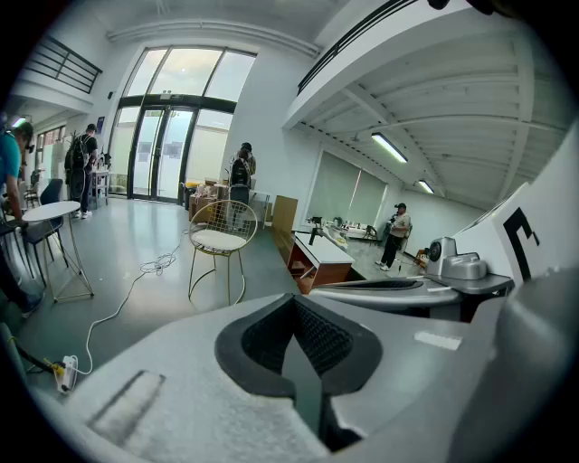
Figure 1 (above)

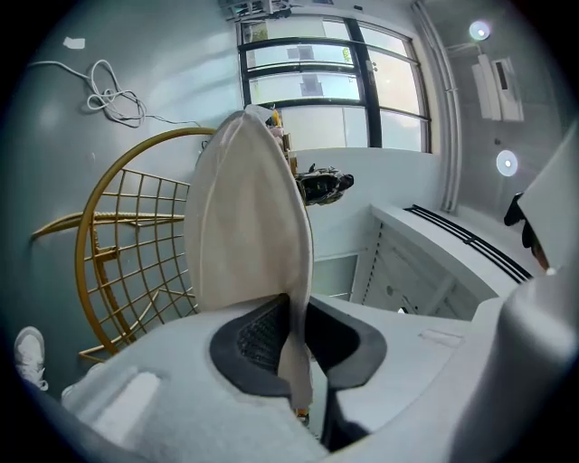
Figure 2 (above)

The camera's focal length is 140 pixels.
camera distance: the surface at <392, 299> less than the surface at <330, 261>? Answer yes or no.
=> yes
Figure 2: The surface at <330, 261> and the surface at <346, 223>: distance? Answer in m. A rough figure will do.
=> 1.0
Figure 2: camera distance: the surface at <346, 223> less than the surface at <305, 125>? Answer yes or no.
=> no
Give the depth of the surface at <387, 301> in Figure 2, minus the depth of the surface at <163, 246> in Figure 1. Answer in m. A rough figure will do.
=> 1.2
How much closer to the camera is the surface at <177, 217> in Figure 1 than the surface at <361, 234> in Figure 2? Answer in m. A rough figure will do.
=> 0.7
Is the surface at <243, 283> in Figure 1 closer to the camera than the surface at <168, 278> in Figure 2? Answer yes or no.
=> no
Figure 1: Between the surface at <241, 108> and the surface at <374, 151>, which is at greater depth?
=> surface at <374, 151>
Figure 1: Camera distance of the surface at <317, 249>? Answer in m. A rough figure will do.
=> 1.2
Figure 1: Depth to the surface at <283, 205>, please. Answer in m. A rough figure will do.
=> 3.4
